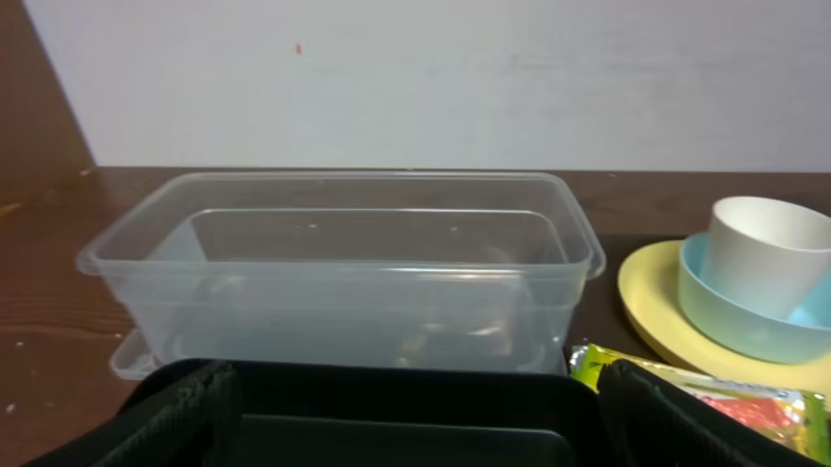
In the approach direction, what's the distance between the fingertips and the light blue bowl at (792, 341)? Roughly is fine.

~15 cm.

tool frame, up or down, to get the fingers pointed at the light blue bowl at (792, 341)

Down.

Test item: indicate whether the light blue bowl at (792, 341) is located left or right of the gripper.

Right.

